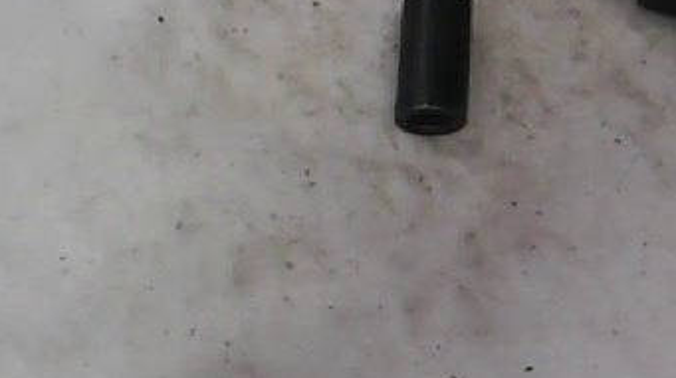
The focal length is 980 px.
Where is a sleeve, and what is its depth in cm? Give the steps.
Position in the image: (437, 62)
Endpoints: (399, 58), (470, 61)
Size in the image = sqrt((470 - 399)^2 + (61 - 58)^2) = 71 px
Actual size ≈ 1.7 cm
Depth = focal length * actual size / size in the image = 980 * 1.7 / 71 = 23.5 cm
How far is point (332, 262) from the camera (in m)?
0.246
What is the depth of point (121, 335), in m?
0.241
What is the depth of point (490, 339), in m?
0.242
